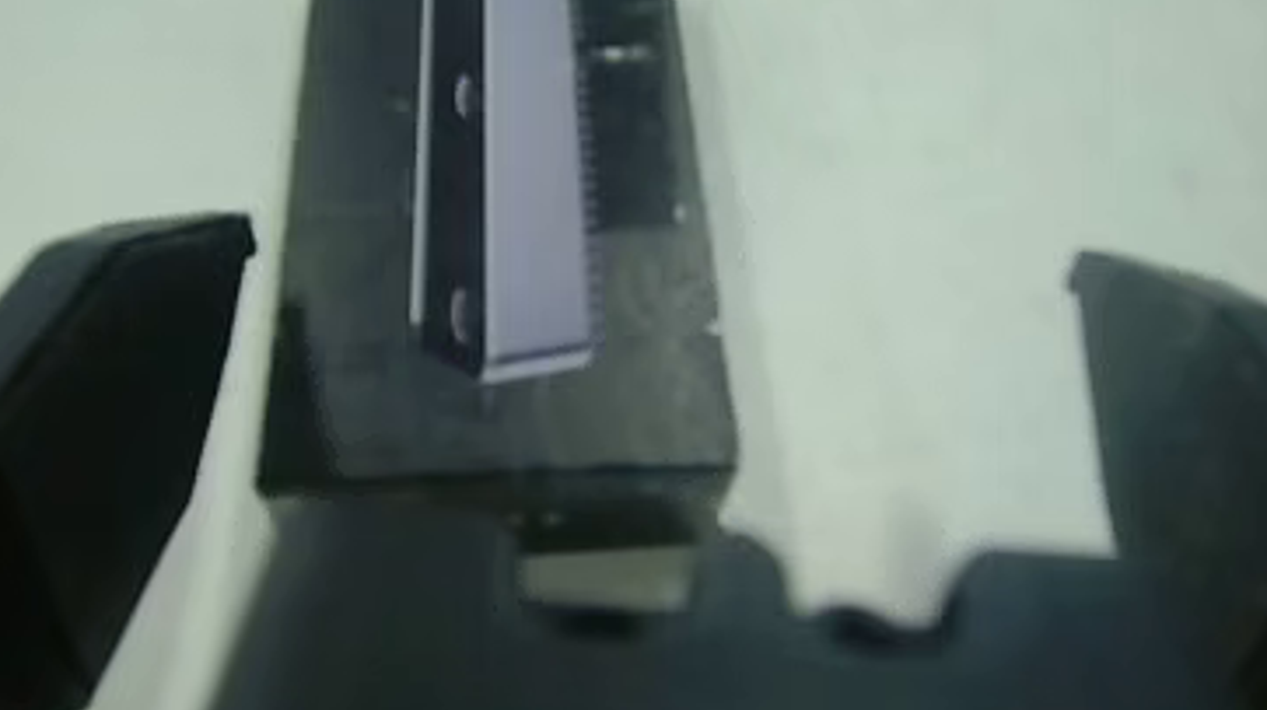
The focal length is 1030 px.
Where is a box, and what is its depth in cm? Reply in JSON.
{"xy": [495, 334], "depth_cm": 11.7}
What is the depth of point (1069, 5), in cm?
19.6
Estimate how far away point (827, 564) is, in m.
0.132
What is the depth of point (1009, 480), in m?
0.141
